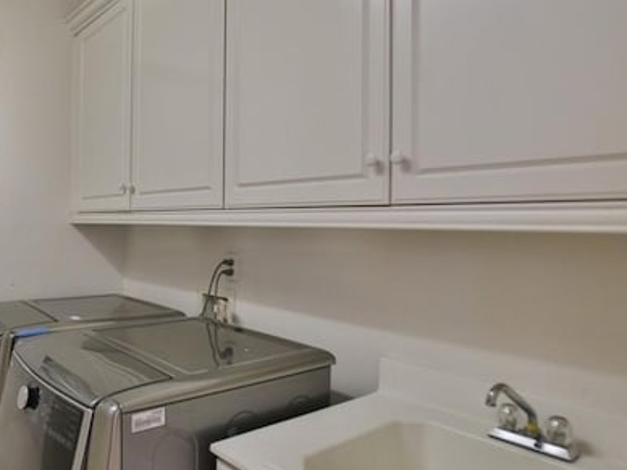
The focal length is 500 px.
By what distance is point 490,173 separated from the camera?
0.94m

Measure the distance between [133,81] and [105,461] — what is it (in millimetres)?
1379

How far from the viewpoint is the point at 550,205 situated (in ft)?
2.88

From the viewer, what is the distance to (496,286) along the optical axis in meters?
1.26

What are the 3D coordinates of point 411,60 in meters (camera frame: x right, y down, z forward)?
(0.18, -0.34, 1.03)

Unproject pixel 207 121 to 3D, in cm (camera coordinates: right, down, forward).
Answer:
(-33, -34, 149)

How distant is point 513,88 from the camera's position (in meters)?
0.91

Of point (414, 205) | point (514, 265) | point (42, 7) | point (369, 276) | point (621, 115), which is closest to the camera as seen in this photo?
point (621, 115)

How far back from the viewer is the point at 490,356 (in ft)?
4.14

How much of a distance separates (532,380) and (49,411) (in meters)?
1.11

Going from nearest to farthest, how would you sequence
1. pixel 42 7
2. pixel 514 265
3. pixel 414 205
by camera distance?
pixel 414 205, pixel 514 265, pixel 42 7

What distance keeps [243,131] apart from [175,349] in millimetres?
651

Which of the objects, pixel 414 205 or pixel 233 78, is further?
pixel 233 78

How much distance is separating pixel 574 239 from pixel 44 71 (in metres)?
2.25

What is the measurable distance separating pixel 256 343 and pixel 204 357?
0.23 m

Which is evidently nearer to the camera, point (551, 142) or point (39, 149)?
point (551, 142)

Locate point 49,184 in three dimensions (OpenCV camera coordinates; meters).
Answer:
(-1.28, -0.24, 2.25)

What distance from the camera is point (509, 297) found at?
4.06 feet

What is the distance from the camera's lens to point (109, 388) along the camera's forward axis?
1051 mm

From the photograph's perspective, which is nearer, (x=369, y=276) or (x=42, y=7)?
(x=369, y=276)

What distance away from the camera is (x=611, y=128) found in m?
0.82

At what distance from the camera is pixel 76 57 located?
2251mm

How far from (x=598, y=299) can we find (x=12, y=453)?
1.44 meters
